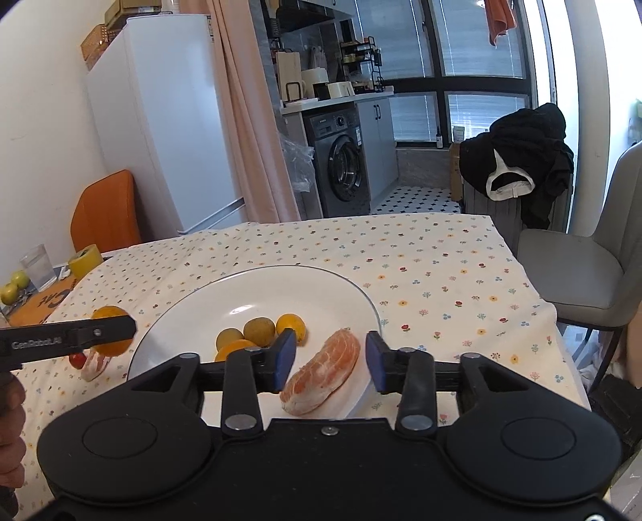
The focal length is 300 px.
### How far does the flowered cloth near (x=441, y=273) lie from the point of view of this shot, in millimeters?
Roughly 298 millimeters

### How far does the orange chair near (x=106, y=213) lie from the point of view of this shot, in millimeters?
Roughly 968 millimeters

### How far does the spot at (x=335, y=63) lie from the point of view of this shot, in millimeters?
Roughly 2267 millimeters

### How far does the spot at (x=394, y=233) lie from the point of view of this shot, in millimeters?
Roughly 394 millimeters

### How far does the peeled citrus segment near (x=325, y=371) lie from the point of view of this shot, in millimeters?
Roughly 187 millimeters

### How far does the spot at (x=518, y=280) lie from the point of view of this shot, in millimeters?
Roughly 262 millimeters

